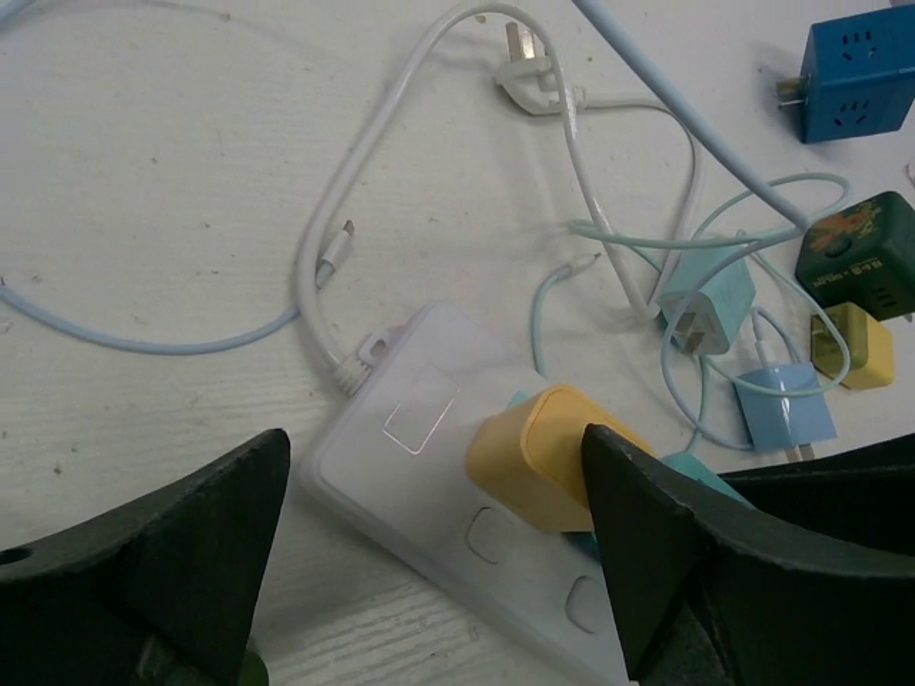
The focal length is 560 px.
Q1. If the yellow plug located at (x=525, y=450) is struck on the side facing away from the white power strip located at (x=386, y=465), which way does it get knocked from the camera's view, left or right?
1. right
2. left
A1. 2.

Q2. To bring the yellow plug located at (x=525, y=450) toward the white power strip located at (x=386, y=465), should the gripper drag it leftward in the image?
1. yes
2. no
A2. 1.

